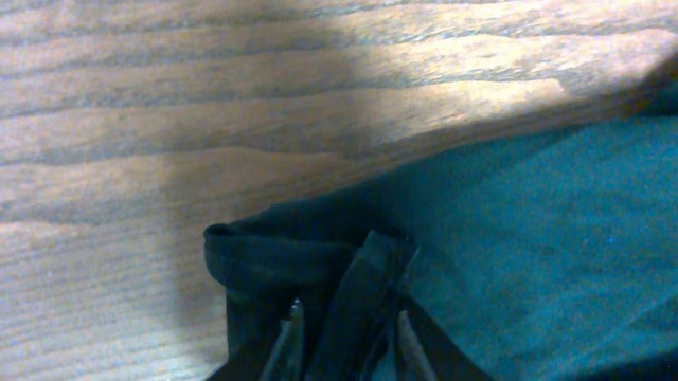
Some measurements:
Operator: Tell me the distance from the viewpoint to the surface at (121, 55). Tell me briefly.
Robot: Depth: 0.107 m.
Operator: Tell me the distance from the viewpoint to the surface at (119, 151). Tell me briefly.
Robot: Depth: 0.107 m.
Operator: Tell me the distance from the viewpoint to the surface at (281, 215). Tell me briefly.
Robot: Depth: 0.109 m.
